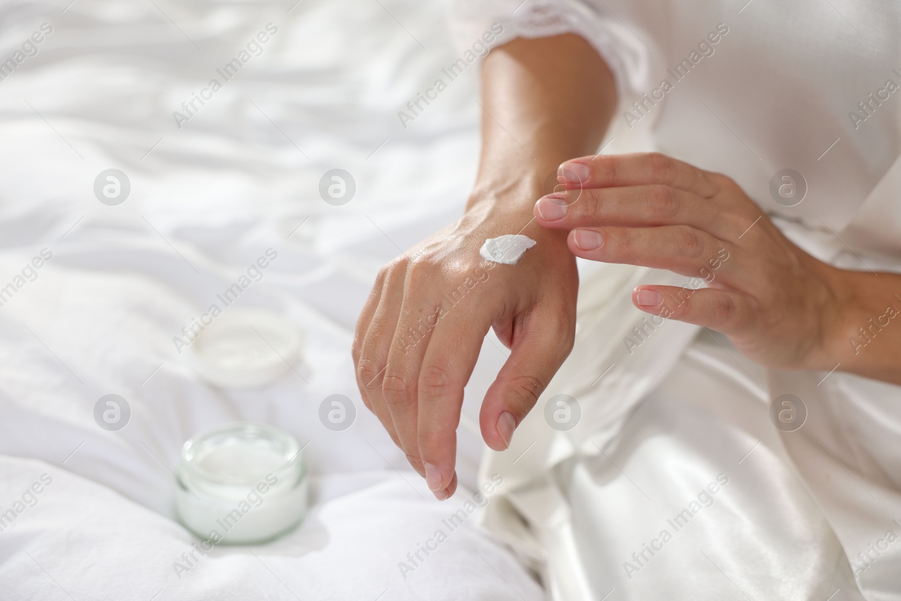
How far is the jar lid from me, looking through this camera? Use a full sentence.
The distance from the camera to the jar lid is 58.4 centimeters.

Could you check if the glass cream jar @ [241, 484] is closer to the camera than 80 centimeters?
Yes

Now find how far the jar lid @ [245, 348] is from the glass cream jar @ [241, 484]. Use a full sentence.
The 3D distance between the glass cream jar @ [241, 484] and the jar lid @ [245, 348] comes to 10.5 centimeters.

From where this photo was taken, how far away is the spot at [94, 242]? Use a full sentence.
Measured from the camera, the spot at [94, 242] is 61.1 centimeters away.

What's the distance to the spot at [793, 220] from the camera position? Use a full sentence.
In this image, the depth of the spot at [793, 220] is roughly 59.3 centimeters.

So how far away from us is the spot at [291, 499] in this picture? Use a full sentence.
The camera sees the spot at [291, 499] at a depth of 50.1 centimeters.

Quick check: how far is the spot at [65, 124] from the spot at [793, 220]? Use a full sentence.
The spot at [65, 124] and the spot at [793, 220] sit about 47.2 centimeters from each other.

